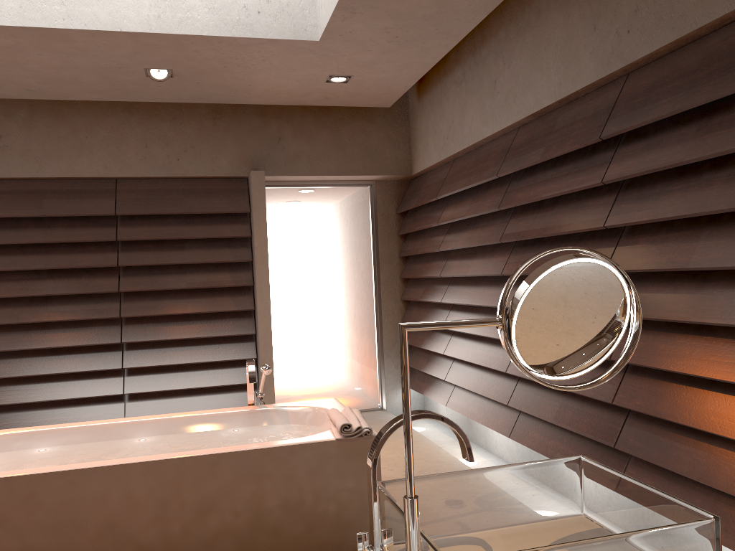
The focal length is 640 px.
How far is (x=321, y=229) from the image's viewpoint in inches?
214

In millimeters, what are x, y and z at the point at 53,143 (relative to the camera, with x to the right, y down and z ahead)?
(-2297, -969, 4656)

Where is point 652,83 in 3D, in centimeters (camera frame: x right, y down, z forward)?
(113, -76, 254)

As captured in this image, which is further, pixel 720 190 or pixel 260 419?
pixel 260 419

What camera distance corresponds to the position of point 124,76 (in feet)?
13.2

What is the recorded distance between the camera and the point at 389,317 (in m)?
5.55

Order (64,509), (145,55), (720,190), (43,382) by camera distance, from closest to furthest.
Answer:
(720,190), (64,509), (145,55), (43,382)

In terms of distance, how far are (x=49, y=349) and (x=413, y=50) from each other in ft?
10.9

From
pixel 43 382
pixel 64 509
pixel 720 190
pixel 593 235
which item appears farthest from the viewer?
pixel 43 382

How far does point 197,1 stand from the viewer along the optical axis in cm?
340

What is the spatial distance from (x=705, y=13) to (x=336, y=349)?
387cm

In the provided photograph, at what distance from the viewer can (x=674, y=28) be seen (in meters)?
2.38

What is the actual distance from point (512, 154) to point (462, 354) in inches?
56.3

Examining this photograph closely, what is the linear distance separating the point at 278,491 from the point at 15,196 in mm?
3308

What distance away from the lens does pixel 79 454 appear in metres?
2.91

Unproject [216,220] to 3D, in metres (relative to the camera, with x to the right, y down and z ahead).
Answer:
(-1.17, -0.43, 4.94)

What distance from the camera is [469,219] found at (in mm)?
4319

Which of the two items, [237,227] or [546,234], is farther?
[237,227]

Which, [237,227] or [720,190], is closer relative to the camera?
[720,190]

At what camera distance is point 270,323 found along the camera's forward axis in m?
4.79

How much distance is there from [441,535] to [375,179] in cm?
455

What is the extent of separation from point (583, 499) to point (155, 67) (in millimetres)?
3583

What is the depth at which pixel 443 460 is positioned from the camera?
3.96 meters
